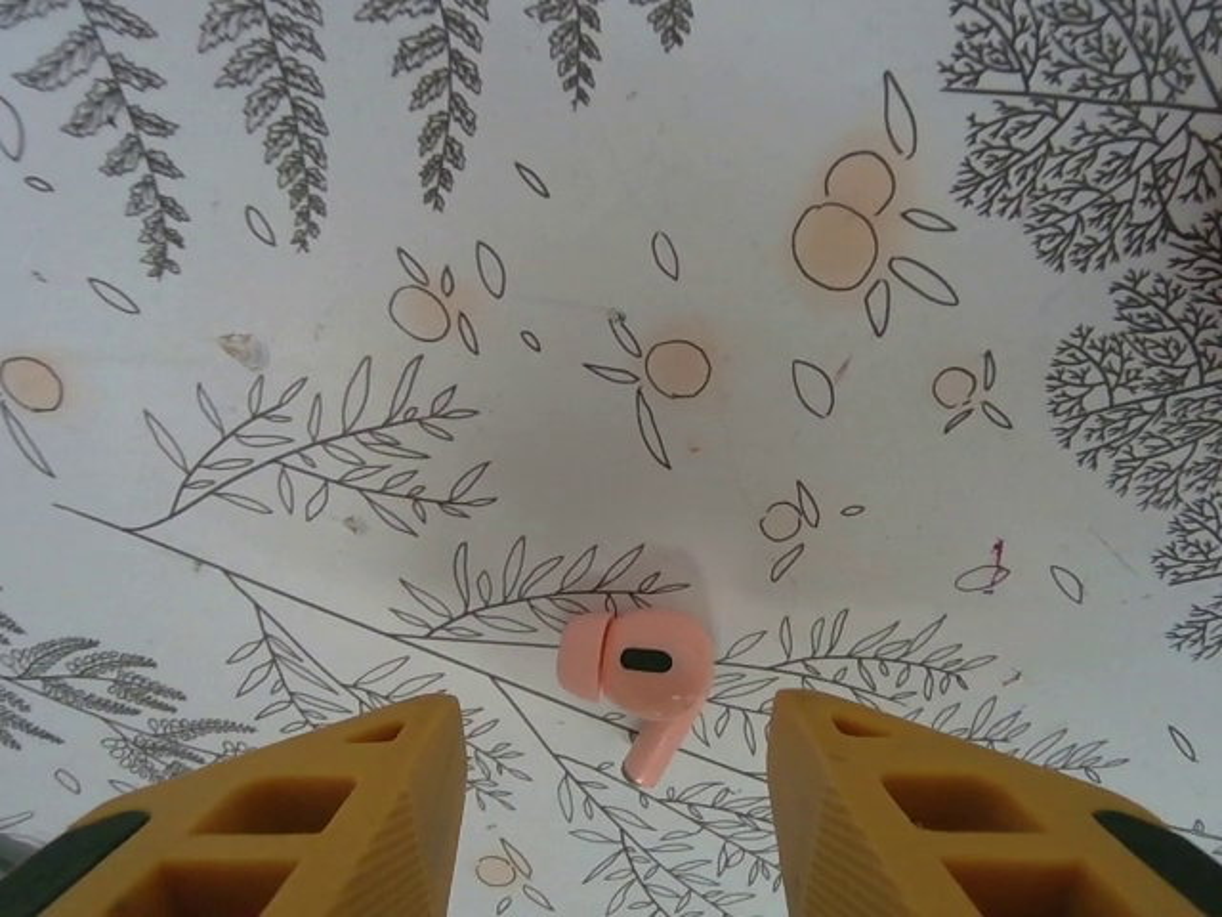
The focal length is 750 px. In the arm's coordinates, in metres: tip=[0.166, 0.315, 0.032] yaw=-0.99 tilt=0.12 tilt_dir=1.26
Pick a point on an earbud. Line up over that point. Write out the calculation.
Earbud: pixel (646, 658)
Where the gripper would land: (624, 667)
Gap right in the picture ≈ 0.003 m
Gap up in the picture ≈ 0.001 m
Picture right, in the arm's axes = (cos(yaw), sin(yaw)) = (cos(-0.99), sin(-0.99)) = (0.549, -0.836)
Picture up, in the arm's axes = (-sin(yaw), cos(yaw)) = (0.836, 0.549)
Move = gap right × picture right + gap up × picture up = 0.003 × (0.549, -0.836) + 0.001 × (0.836, 0.549) = (0.002, -0.002) m
Goal = tip + move = (0.166, 0.315) + (0.002, -0.002) = (0.168, 0.313) m
Distance to move = √(0.002² + (-0.002)²) = 0.003 m
Lined up before the move (within 0.02 m)? 0.003 < 0.02, so yes
